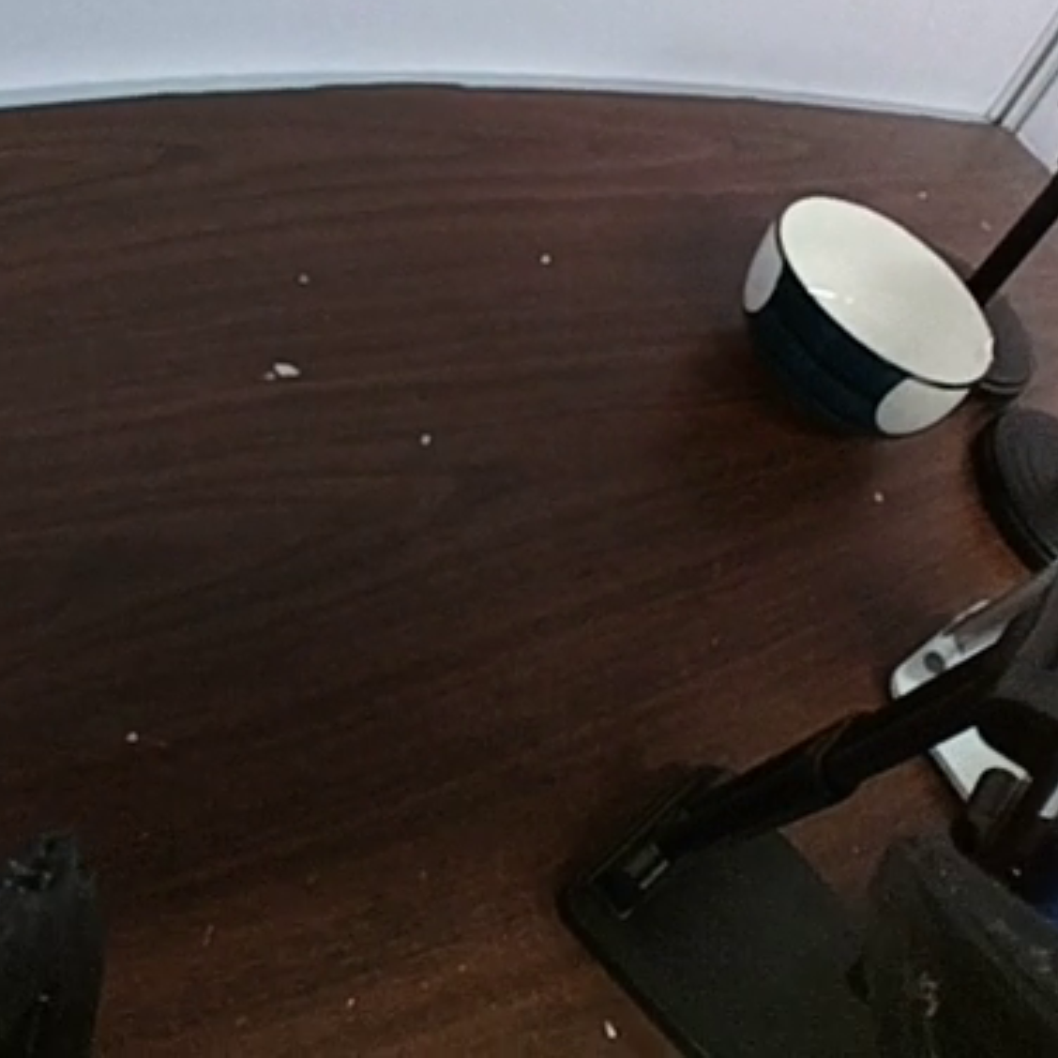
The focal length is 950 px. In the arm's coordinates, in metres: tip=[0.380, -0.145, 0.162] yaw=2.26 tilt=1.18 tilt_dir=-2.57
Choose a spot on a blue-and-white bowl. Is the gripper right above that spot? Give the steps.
Blue-and-white bowl: pixel (890, 367)
Where the gripper would land: (313, 1019)
Offset right in the picture ≈ 0.186 m
Offset up in the picture ≈ 0.219 m
Picture right, in the arm's axes = (cos(yaw), sin(yaw)) = (cos(2.26), sin(2.26)) = (-0.636, 0.772)
Picture up, in the arm's axes = (-sin(yaw), cos(yaw)) = (-0.772, -0.636)
Move = offset right · picture right + offset up · picture up = 0.186 · (-0.636, 0.772) + 0.219 · (-0.772, -0.636) = (-0.287, 0.004) m
Target = tip + move = (0.380, -0.145) + (-0.287, 0.004) = (0.093, -0.141) m
Distance to move = √((-0.287)² + 0.004²) = 0.287 m
Lined up (within 0.02 m)? 0.287 ≥ 0.02, so no
